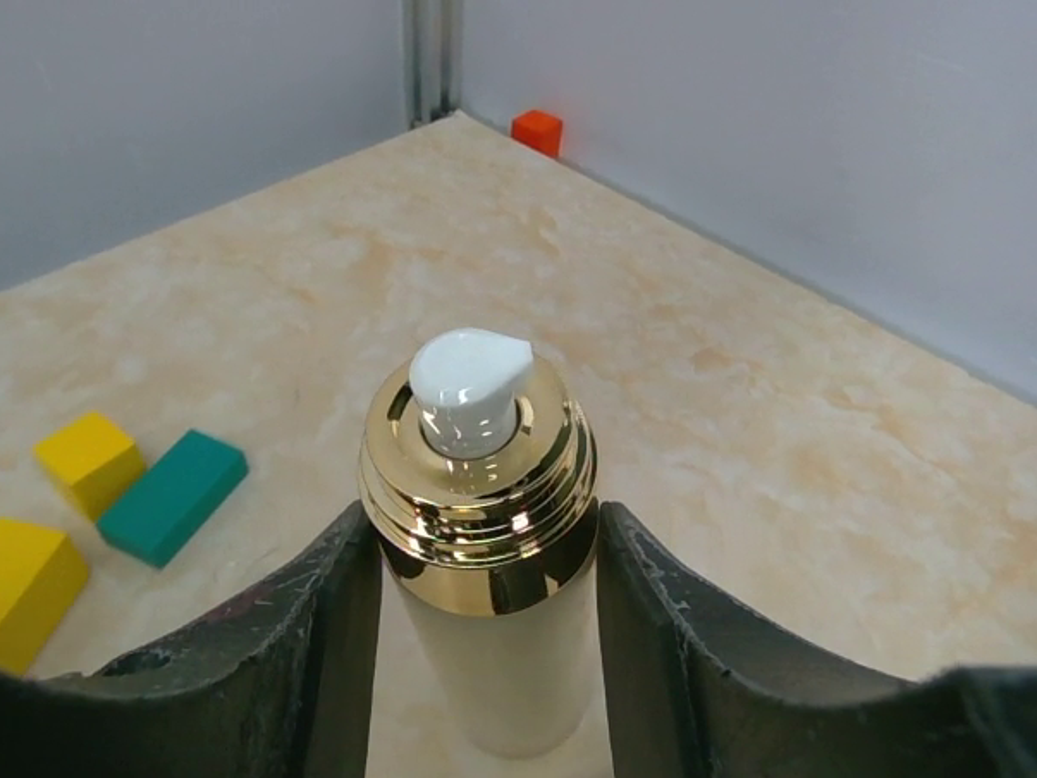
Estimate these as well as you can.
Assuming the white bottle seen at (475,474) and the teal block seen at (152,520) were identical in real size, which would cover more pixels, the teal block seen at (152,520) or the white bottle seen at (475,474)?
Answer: the white bottle
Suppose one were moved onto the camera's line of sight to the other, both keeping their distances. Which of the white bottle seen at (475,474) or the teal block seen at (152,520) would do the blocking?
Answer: the white bottle
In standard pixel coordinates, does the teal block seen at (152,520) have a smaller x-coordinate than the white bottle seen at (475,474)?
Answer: yes
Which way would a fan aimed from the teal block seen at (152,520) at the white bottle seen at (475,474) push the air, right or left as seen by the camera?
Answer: right
